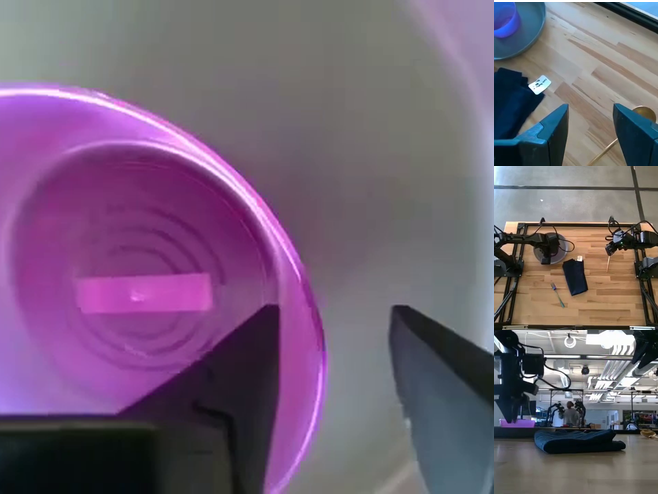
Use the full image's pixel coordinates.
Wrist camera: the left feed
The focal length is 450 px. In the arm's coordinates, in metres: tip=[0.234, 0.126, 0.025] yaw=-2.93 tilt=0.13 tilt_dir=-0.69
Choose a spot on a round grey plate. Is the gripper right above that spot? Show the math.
Round grey plate: pixel (438, 163)
Where the gripper would land: (344, 278)
Offset right in the image: about 0.028 m
Offset up in the image: about 0.037 m
Image right, in the arm's axes = (cos(yaw), sin(yaw)) = (cos(-2.93), sin(-2.93)) = (-0.978, -0.210)
Image up, in the arm's axes = (-sin(yaw), cos(yaw)) = (0.210, -0.978)
Move = offset right * image right + offset up * image up = 0.028 * (-0.978, -0.210) + 0.037 * (0.210, -0.978) = (-0.020, -0.042) m
Goal = tip + move = (0.234, 0.126) + (-0.020, -0.042) = (0.214, 0.084) m
Distance to move = sqrt((-0.020)^2 + (-0.042)^2) = 0.047 m
Lined up (within 0.02 m)? 0.047 >= 0.02, so no
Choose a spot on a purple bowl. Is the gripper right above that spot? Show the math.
Purple bowl: pixel (122, 274)
Where the gripper would land: (344, 278)
Offset right in the image: about -0.070 m
Offset up in the image: about 0.004 m
Image right, in the arm's axes = (cos(yaw), sin(yaw)) = (cos(-2.93), sin(-2.93)) = (-0.978, -0.210)
Image up, in the arm's axes = (-sin(yaw), cos(yaw)) = (0.210, -0.978)
Move = offset right * image right + offset up * image up = -0.070 * (-0.978, -0.210) + 0.004 * (0.210, -0.978) = (0.069, 0.011) m
Goal = tip + move = (0.234, 0.126) + (0.069, 0.011) = (0.303, 0.137) m
Distance to move = sqrt(0.069^2 + 0.011^2) = 0.070 m
Lined up (within 0.02 m)? 0.070 >= 0.02, so no
